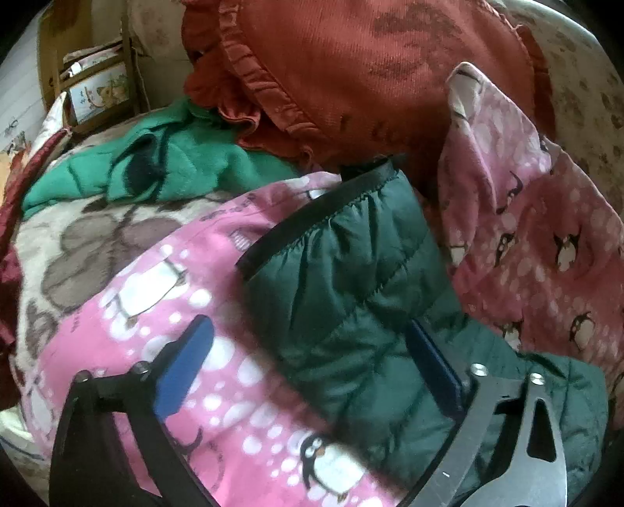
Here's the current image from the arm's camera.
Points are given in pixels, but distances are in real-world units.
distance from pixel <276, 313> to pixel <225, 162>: 10.8cm
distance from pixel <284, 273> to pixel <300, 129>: 10.1cm
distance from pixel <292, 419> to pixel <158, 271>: 12.4cm
